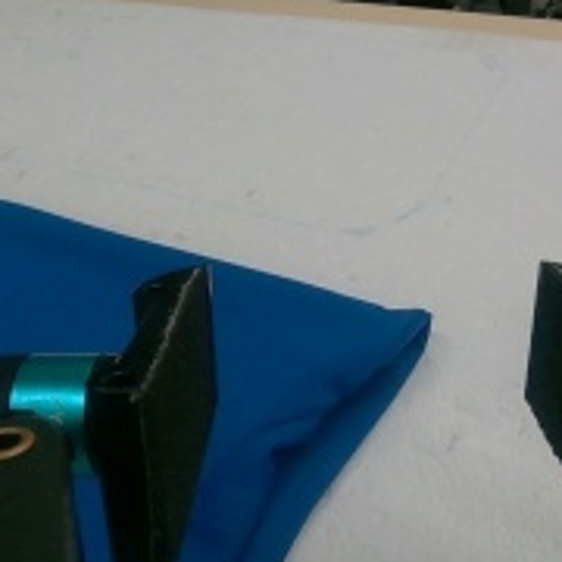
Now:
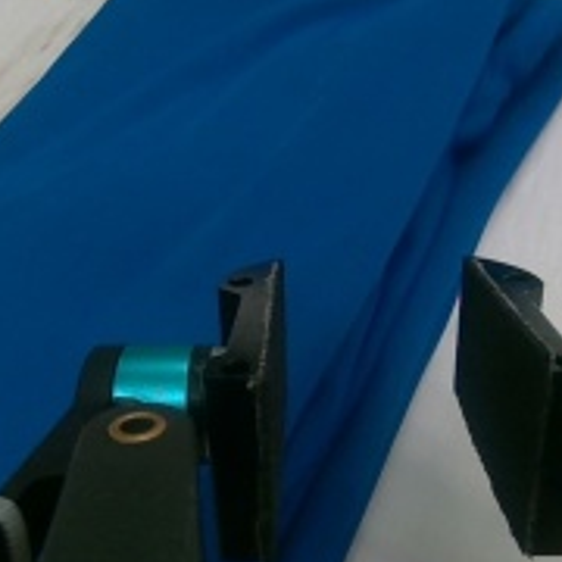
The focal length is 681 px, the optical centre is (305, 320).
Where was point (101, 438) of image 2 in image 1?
on the gripper
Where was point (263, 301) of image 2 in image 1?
on the gripper
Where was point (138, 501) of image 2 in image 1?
on the gripper
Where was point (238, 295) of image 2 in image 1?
on the gripper
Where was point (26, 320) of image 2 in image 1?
out of view
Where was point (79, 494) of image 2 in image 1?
on the gripper
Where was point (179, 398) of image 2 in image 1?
on the gripper
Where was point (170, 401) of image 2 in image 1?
on the gripper
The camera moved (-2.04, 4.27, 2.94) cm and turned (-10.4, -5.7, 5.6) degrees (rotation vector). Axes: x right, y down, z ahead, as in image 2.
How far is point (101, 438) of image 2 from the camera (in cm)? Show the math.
Same point in image 1: it moves with the camera, so can't triangulate
Estimated depth ~ 6.9 cm
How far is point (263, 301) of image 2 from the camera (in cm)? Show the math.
Same point in image 1: it moves with the camera, so can't triangulate
Estimated depth ~ 9.5 cm
